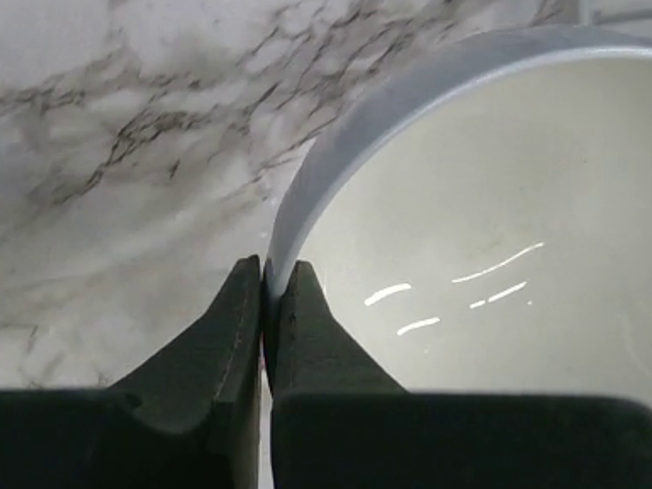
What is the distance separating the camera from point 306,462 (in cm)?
3.3

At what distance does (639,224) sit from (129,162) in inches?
7.37

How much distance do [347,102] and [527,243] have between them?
0.15 meters

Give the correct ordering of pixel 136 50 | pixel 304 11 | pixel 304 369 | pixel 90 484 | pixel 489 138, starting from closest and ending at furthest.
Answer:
pixel 90 484
pixel 304 369
pixel 489 138
pixel 136 50
pixel 304 11

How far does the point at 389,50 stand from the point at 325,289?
17.9 cm

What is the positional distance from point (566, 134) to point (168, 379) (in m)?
0.12

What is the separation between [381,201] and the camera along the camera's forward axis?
166 millimetres

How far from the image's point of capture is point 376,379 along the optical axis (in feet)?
0.28

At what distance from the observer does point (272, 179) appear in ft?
0.97

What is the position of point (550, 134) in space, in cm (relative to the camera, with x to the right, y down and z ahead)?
(5.5, -2.7, 16.3)

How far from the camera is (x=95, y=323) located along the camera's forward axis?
0.28 meters

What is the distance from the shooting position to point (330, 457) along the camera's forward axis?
0.108ft

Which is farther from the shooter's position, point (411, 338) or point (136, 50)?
point (136, 50)

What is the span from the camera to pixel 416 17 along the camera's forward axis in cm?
31.1

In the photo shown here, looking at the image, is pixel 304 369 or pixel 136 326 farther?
pixel 136 326

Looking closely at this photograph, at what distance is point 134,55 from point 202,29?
0.03m

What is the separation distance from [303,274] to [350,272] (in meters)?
0.04

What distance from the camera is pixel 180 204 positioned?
0.28 m

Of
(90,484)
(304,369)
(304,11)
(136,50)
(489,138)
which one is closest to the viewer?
(90,484)

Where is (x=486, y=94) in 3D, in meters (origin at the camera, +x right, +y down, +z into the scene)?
(0.037, -0.035, 0.153)

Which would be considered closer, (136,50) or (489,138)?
(489,138)

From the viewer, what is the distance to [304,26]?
28.5 cm

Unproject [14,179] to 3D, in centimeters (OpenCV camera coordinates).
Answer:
(-11.8, -2.5, 24.6)
